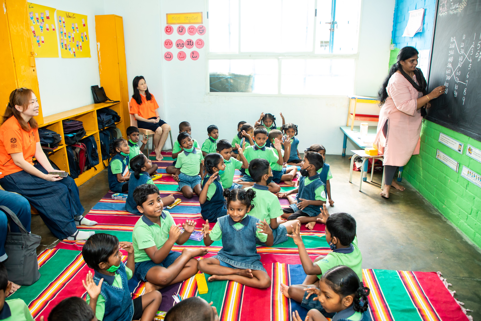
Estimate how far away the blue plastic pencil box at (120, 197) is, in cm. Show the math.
Edge pixels: (111, 195), (127, 197)
Physical span ≈ 19.1 cm
Span in pixels = √((127 - 111)² + (197 - 195)²) = 16 px
Focal length ≈ 330 px
Distance from the camera = focal length · physical span / span in pixels = 330 · 19.1 / 16 = 393.9 cm
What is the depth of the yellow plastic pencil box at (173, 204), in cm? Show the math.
Edge pixels: (167, 208), (181, 199)
Physical span ≈ 19.5 cm
Span in pixels = √((181 - 167)² + (208 - 199)²) = 17 px
Distance from the camera = focal length · physical span / span in pixels = 330 · 19.5 / 17 = 378.5 cm
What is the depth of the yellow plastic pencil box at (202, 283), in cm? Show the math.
Edge pixels: (199, 273), (203, 293)
Physical span ≈ 15.2 cm
Span in pixels = √((203 - 199)² + (293 - 273)²) = 20 px
Distance from the camera = focal length · physical span / span in pixels = 330 · 15.2 / 20 = 250.8 cm
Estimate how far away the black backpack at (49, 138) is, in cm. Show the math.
Edge pixels: (39, 139), (61, 139)
Physical span ≈ 25.7 cm
Span in pixels = 61 - 39 = 22 px
Distance from the camera = focal length · physical span / span in pixels = 330 · 25.7 / 22 = 385.5 cm
